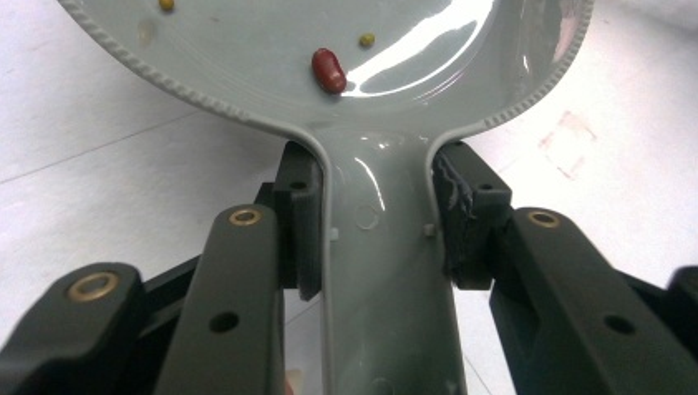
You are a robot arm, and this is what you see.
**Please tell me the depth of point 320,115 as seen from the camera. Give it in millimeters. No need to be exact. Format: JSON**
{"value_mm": 106}

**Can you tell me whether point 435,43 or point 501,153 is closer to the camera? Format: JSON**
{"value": "point 435,43"}

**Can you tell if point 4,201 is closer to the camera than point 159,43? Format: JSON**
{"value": false}

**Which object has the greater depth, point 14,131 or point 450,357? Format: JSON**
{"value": "point 14,131"}

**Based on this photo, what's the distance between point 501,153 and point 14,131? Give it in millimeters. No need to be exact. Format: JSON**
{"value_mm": 209}

